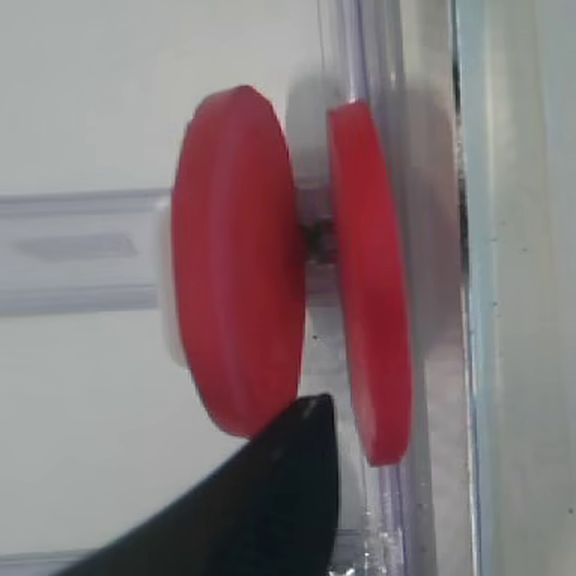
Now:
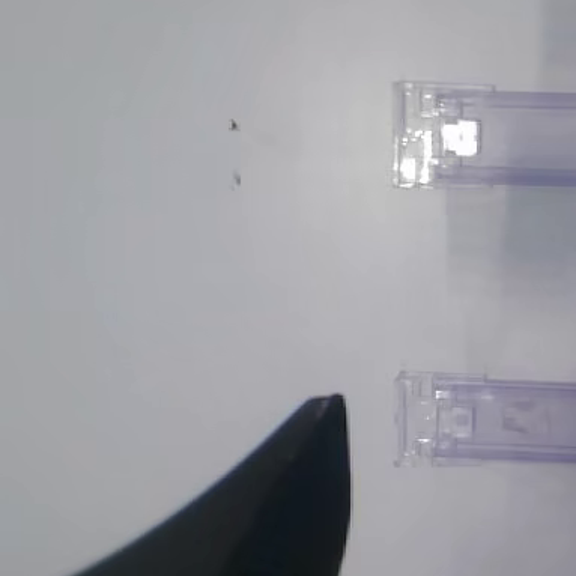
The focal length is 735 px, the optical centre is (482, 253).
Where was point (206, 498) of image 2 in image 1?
on the gripper
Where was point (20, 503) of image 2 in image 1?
out of view
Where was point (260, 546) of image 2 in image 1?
on the gripper
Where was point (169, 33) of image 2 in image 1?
out of view
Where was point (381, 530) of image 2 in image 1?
out of view
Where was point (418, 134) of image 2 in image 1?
out of view
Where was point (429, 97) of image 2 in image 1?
out of view
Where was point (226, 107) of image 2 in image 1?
out of view
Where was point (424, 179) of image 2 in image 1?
out of view
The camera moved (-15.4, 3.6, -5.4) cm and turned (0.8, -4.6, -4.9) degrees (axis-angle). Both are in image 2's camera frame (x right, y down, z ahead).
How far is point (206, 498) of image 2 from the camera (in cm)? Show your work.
Match in image 1: it moves with the camera, so can't triangulate
Depth by eye: about 8.5 cm
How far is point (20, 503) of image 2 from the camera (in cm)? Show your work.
Match in image 1: out of view, so can't triangulate
Depth by eye: about 31.8 cm
